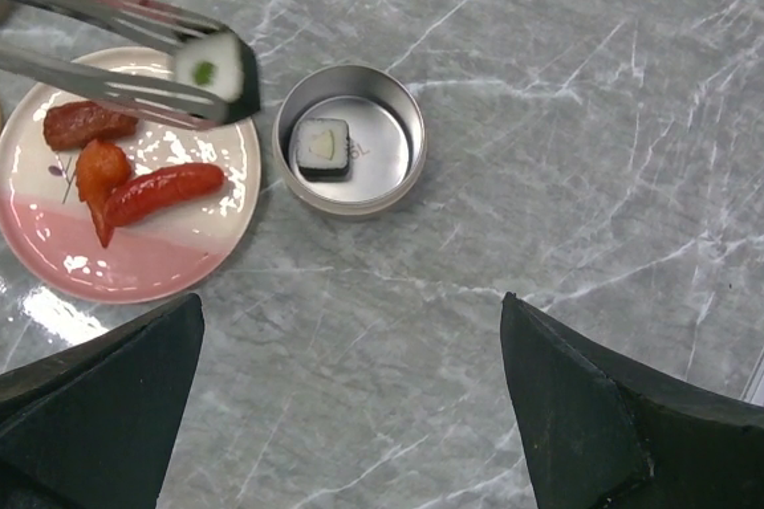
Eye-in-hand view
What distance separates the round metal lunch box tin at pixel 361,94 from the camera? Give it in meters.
0.430 meters

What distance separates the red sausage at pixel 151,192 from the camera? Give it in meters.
0.390 meters

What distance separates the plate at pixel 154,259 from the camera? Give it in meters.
0.405 meters

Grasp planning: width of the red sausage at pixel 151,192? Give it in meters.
0.028 meters

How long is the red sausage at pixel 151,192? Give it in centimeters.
9.0 centimeters

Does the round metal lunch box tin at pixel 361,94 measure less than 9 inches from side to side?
yes

